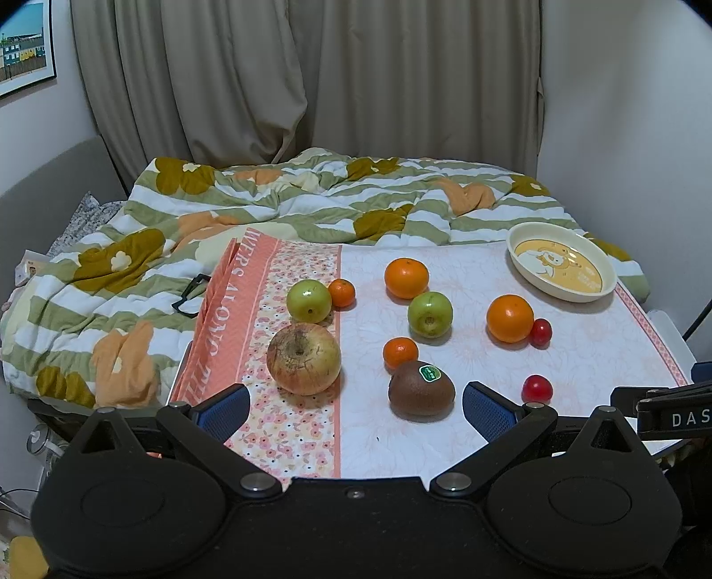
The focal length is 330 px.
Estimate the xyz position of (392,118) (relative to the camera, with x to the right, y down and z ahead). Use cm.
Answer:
(16.8, -90.4, 137.3)

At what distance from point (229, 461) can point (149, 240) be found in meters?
1.05

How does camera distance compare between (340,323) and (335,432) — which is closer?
(335,432)

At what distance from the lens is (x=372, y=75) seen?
3.989 feet

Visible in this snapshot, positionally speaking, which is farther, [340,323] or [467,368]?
[340,323]

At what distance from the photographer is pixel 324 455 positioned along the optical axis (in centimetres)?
28.8

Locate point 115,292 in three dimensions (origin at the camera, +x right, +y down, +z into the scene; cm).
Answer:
(-69.2, -5.3, 77.4)

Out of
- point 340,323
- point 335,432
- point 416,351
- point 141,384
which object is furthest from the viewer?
point 141,384

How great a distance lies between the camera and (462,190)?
1.06m

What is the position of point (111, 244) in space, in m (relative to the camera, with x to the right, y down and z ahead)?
(-0.788, -0.214, 0.845)

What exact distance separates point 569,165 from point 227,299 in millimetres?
1402

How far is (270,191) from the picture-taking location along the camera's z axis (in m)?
1.05

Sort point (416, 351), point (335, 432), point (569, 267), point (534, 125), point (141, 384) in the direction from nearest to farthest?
point (335, 432)
point (416, 351)
point (569, 267)
point (141, 384)
point (534, 125)

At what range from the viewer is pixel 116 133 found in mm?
1136

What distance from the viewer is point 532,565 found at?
0.04 metres

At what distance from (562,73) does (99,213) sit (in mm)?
2032

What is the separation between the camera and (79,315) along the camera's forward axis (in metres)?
0.67

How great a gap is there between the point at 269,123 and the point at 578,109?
1303 mm

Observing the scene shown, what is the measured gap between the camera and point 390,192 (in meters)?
1.09

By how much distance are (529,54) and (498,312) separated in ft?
4.88

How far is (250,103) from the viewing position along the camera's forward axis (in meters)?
1.17

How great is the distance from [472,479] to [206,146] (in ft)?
5.28

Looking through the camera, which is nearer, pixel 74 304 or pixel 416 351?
pixel 416 351
